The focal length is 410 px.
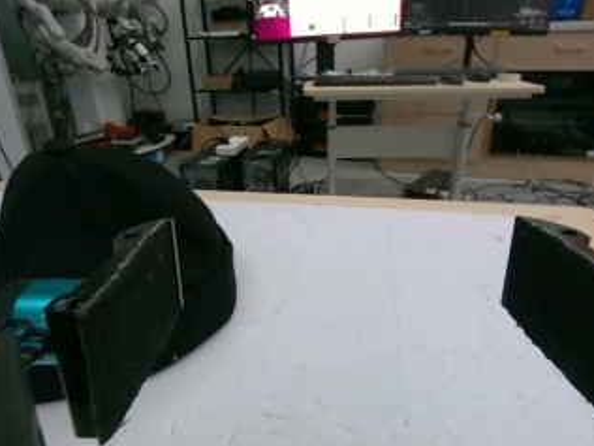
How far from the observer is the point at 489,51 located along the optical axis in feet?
7.464

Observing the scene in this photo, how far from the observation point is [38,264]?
22.5 cm

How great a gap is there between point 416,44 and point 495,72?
90.8cm

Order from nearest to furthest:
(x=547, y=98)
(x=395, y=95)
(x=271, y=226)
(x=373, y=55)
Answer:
1. (x=271, y=226)
2. (x=395, y=95)
3. (x=547, y=98)
4. (x=373, y=55)

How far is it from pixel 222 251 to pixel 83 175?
0.092 m

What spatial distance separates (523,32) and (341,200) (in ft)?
5.033

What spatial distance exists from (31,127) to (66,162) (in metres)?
2.911

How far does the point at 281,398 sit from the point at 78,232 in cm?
14.7

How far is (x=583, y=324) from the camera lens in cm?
7.6

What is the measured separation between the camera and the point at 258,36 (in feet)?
5.471

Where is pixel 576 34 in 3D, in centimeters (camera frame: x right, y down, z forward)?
(147.8, -99.6, 213.6)

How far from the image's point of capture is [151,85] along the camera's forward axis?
341.1 cm

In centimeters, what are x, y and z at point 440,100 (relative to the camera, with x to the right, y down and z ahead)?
(84.7, -71.9, 239.4)

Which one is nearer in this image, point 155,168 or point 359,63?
point 155,168

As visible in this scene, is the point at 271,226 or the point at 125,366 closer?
the point at 125,366

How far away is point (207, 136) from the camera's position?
269.8 cm

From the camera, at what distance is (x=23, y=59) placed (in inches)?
104.39

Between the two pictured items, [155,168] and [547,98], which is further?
[547,98]

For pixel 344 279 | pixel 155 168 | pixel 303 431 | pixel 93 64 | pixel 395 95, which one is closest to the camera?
pixel 303 431

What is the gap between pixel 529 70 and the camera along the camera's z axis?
7.395ft

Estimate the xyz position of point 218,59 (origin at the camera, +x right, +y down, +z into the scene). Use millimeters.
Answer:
(-643, -1351, 3372)

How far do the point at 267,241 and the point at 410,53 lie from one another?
2.346m

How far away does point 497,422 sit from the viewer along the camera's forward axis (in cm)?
18.6
